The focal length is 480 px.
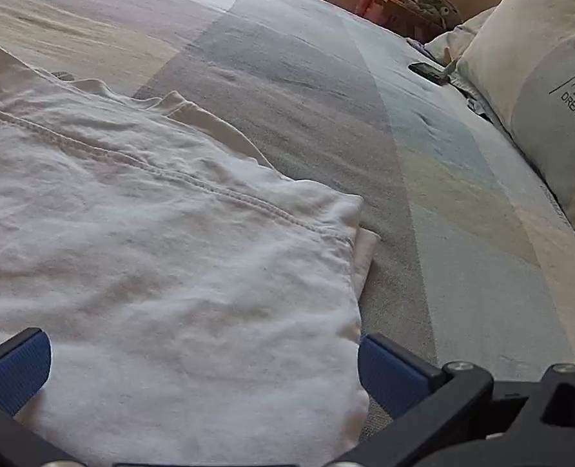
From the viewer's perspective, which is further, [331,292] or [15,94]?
[15,94]

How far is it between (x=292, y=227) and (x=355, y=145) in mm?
193

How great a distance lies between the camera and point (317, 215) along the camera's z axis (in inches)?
11.90

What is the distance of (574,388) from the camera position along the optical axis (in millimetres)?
78

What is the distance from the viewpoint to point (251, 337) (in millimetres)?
206

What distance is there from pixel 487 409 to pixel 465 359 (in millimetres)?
208

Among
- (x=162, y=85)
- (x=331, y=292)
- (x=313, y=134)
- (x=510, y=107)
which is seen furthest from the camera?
(x=510, y=107)

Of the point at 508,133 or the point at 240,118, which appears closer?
the point at 240,118

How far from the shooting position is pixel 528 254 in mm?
450

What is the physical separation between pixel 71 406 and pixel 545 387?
0.148 meters

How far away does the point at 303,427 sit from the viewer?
18.1cm

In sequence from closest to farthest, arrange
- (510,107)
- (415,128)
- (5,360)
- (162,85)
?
(5,360) < (162,85) < (415,128) < (510,107)

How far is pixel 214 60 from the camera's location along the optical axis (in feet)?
1.546

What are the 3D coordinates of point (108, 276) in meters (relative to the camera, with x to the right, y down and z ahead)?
(-0.077, 0.019, 0.199)

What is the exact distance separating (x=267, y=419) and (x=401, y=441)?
0.121m

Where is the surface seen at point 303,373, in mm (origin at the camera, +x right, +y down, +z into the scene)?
(8, 60, 201)

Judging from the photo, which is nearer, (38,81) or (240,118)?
(38,81)

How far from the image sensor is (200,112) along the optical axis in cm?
33.6

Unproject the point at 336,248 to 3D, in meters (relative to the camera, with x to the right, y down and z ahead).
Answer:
(0.029, 0.009, 0.282)

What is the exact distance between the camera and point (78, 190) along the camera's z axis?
235 millimetres

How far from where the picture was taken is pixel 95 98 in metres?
0.309

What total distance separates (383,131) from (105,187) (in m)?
0.343

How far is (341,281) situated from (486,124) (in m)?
0.715
